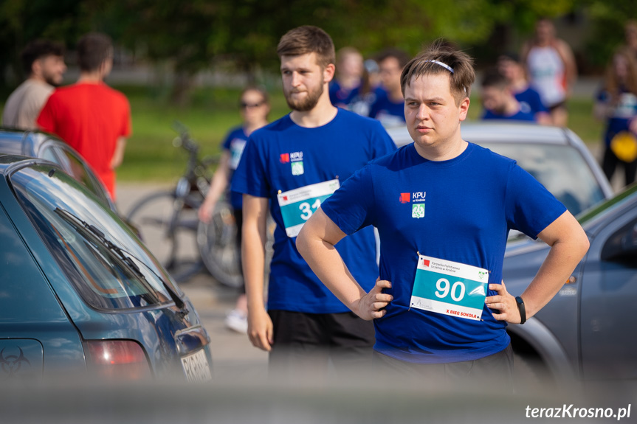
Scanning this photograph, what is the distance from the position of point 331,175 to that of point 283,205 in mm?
277

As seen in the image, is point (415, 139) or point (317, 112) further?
point (317, 112)

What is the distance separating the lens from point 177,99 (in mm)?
70125

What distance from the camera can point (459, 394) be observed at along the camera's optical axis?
238 cm

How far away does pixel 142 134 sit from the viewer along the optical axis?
51437 mm

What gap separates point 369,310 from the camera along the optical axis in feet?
19.2

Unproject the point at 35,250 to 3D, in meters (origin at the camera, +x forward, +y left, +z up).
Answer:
(5.70, 0.95, -0.13)

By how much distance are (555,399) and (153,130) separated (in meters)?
52.2

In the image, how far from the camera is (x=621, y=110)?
2067cm

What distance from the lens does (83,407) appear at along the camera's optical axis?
2.29 metres

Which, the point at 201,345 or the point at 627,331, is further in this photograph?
the point at 627,331

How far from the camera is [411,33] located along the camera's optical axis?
1294 inches

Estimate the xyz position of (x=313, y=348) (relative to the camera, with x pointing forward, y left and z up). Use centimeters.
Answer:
(786, 2, -63)

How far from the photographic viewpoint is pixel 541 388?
2574 millimetres

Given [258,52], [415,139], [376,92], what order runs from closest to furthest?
[415,139]
[376,92]
[258,52]

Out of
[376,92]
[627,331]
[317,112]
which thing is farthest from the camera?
[376,92]

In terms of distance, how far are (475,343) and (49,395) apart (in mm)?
3517

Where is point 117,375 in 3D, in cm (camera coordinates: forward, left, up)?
(559, 66, -54)

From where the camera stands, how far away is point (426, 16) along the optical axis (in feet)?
108

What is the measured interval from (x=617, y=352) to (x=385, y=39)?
22.8 meters

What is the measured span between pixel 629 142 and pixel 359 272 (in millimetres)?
13184

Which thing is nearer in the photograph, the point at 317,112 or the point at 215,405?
the point at 215,405

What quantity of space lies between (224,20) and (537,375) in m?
20.3
